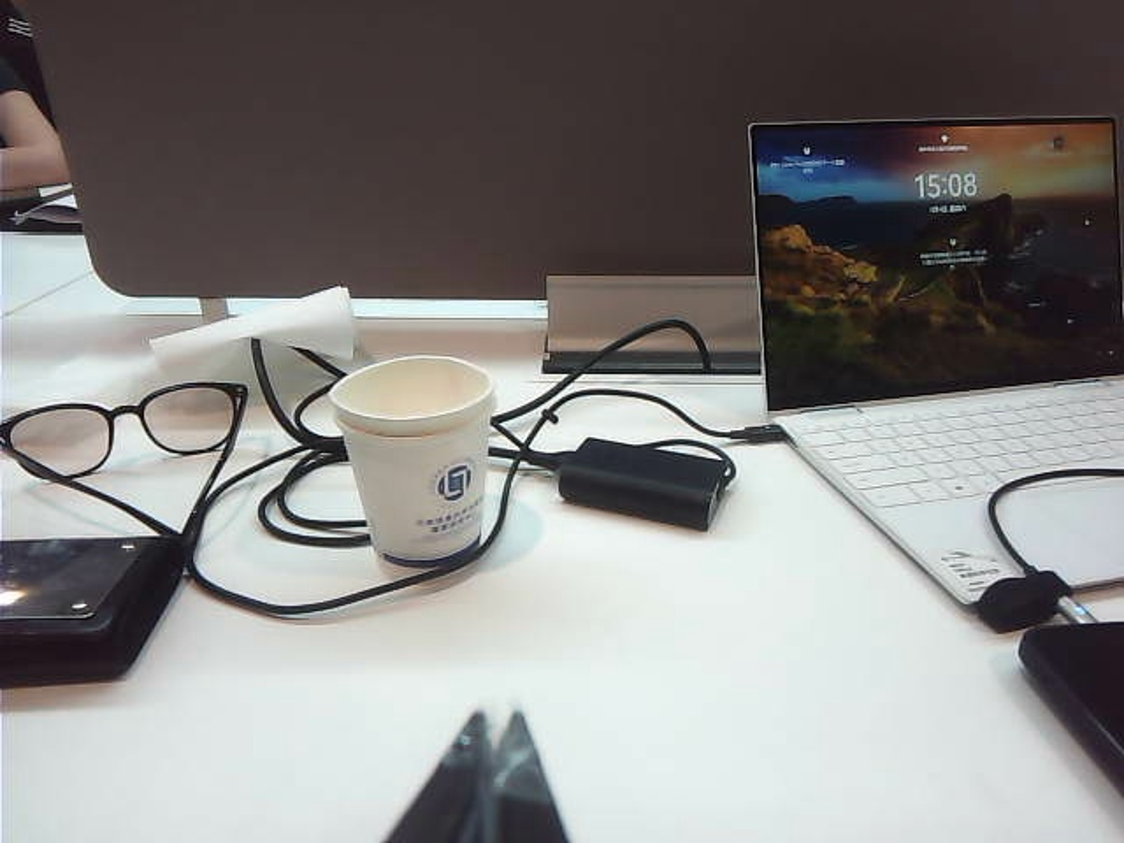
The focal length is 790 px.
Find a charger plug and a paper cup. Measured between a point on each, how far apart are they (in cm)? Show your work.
Charger plug: pixel (1021, 599), depth: about 36.0 cm
Paper cup: pixel (415, 459), depth: about 35.5 cm
Gap across the image: about 27.9 cm
Depth gap = 36.0 - 35.5 = 0.5 cm
Distance = sqrt(gap across the image^2 + depth gap^2) = sqrt(27.9^2 + 0.5^2) = 27.9 cm
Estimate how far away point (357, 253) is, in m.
0.724
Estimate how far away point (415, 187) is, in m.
0.695
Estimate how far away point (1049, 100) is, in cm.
65.7
